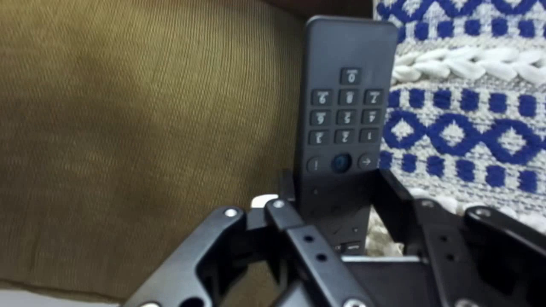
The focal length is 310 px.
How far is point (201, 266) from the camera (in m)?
0.091
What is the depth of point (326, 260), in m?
0.086
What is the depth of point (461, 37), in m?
0.299
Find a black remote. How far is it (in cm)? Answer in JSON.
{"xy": [349, 43], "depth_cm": 13.7}
